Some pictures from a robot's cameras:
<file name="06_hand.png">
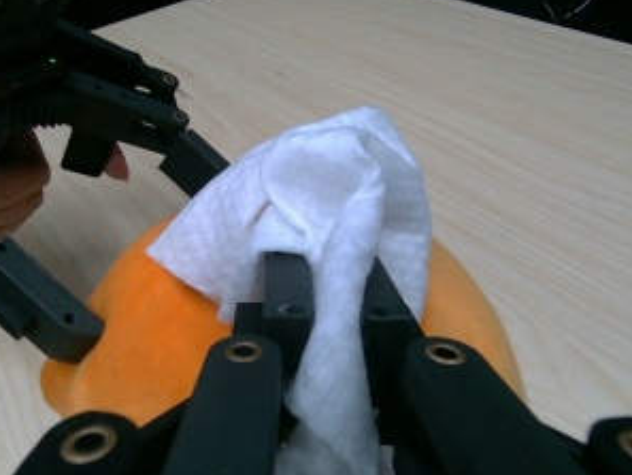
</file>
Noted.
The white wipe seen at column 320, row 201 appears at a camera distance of 9.0cm.
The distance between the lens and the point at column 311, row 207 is 9.0cm.
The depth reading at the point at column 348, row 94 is 38.0cm.
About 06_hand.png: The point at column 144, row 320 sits 10.5cm from the camera.
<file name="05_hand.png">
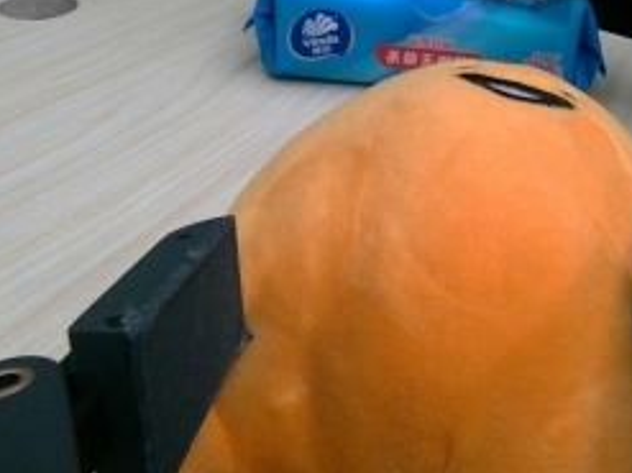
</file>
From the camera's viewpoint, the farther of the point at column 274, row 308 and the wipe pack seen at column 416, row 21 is the wipe pack seen at column 416, row 21.
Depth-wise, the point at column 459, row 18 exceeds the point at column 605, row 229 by 20.4cm.
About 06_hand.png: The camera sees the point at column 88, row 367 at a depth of 10.5cm.
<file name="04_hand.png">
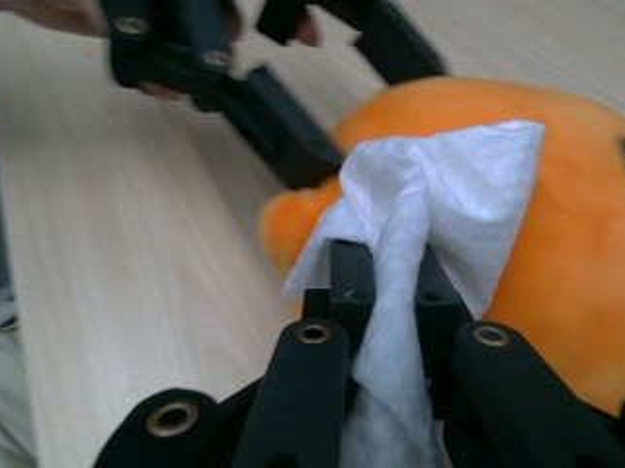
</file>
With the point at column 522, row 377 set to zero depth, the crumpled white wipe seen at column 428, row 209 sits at 3.2cm.
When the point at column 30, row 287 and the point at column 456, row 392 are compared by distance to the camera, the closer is the point at column 456, row 392.
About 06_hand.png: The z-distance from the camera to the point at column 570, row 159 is 32.0cm.
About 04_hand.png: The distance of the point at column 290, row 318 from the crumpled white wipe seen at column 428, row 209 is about 10.9cm.
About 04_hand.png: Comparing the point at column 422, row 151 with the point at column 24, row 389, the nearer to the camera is the point at column 422, row 151.
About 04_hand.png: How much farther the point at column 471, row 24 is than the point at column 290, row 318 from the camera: 16.3cm.
